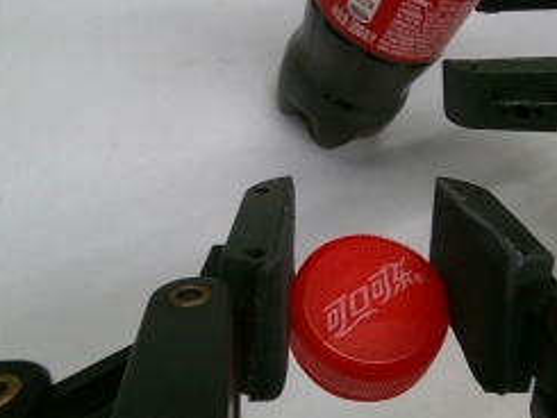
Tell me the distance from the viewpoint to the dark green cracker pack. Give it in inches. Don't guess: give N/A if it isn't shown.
N/A
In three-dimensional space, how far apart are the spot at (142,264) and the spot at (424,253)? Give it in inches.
Roughly 4.9 inches.
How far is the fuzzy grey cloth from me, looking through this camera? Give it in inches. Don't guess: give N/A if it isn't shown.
N/A
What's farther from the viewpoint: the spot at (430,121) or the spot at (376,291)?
The spot at (430,121).
